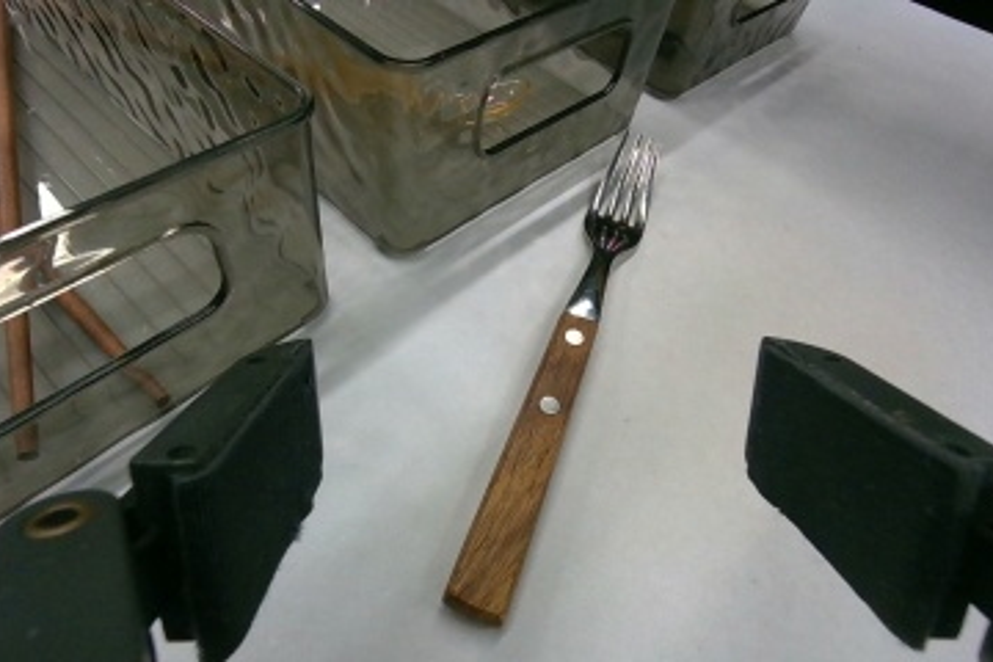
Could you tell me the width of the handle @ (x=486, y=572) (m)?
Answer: 0.015
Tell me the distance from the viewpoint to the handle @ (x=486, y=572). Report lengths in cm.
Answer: 14.8
